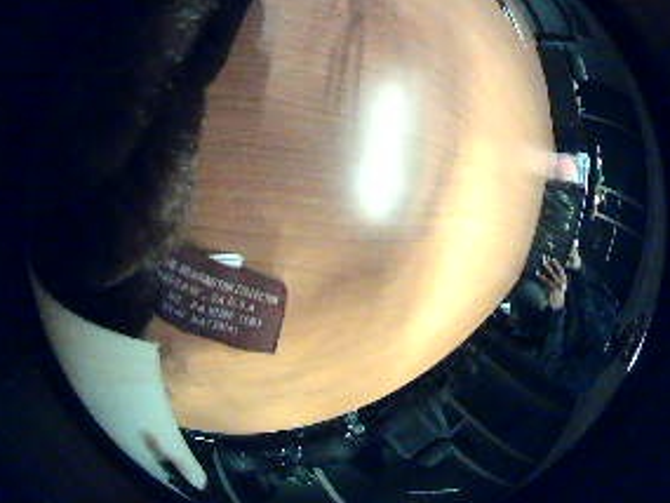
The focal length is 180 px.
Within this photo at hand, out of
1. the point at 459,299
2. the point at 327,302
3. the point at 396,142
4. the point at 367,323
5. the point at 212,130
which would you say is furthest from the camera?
the point at 459,299

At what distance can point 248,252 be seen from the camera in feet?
0.190

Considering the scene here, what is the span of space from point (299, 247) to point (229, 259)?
25mm

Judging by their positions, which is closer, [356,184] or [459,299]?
[356,184]

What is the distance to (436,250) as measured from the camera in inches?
3.94

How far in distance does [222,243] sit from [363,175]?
0.055m

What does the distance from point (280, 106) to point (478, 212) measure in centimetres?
14.4

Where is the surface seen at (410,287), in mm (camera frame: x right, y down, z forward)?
(46, 24, 105)

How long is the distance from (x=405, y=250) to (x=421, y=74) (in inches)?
3.43

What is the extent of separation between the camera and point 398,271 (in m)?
0.093

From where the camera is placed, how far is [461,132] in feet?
0.229

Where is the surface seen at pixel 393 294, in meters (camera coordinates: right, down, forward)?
(0.034, 0.026, 0.100)

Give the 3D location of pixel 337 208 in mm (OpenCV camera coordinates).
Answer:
(1, -16, 63)

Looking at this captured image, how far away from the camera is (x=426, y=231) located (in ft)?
0.291

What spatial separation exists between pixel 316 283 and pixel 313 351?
5.0 centimetres

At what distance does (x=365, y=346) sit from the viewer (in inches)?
4.57

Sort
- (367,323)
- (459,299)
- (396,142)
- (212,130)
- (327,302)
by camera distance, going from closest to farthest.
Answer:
(212,130), (396,142), (327,302), (367,323), (459,299)

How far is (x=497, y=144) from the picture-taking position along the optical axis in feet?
0.291

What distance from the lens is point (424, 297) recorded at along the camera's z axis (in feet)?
0.390

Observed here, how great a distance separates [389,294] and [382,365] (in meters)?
0.095

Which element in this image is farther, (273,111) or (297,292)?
(297,292)

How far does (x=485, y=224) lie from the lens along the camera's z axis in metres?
0.121

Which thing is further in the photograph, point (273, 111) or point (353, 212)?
point (353, 212)
